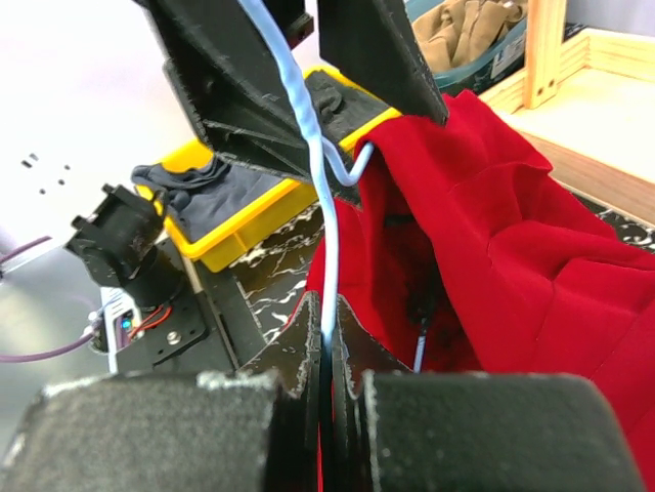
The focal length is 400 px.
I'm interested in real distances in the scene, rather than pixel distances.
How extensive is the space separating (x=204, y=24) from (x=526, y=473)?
0.136 m

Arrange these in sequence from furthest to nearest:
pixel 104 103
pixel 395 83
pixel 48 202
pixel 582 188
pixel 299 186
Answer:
pixel 104 103
pixel 299 186
pixel 582 188
pixel 48 202
pixel 395 83

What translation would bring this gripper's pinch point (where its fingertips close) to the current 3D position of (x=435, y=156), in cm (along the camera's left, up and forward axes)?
(-4.9, 6.2, 3.3)

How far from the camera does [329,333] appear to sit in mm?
103

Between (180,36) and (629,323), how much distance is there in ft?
1.059

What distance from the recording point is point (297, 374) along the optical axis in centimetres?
7.6

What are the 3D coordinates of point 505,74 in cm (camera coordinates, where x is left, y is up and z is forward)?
(-25.2, 25.5, 57.6)

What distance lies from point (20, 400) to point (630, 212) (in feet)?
2.274

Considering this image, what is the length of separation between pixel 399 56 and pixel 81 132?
639 millimetres

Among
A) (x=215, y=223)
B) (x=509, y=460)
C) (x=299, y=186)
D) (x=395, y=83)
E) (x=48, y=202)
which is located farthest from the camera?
(x=215, y=223)

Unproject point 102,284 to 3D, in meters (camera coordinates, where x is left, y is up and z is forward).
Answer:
(0.250, -0.037, 0.435)

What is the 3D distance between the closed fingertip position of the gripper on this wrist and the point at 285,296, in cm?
31.4

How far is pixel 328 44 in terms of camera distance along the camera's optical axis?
197mm

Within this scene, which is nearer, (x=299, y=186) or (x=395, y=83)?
(x=395, y=83)

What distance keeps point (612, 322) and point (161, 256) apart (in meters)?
0.442

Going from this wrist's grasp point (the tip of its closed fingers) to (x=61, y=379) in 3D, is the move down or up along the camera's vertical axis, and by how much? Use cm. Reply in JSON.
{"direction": "down", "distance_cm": 13.1}

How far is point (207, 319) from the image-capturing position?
462 millimetres

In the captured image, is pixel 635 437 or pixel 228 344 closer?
pixel 635 437

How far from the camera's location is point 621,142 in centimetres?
46.3

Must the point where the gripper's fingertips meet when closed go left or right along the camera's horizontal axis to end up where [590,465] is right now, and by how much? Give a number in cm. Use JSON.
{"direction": "right", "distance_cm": 2.1}

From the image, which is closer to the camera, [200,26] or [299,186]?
[200,26]

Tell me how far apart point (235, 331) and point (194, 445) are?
17.11 inches

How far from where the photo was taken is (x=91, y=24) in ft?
1.831

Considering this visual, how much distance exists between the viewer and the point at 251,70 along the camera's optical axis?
0.440 ft

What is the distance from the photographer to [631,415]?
25.0cm

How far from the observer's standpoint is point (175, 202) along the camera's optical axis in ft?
1.894

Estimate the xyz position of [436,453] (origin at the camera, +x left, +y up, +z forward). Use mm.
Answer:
(-8, -15, 30)
